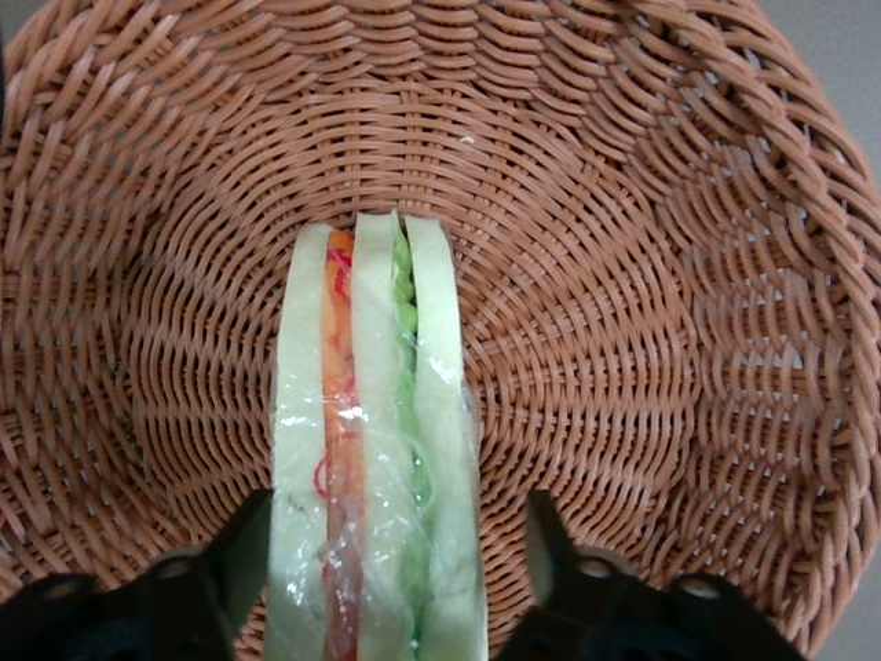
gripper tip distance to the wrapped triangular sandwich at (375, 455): 0.043 metres
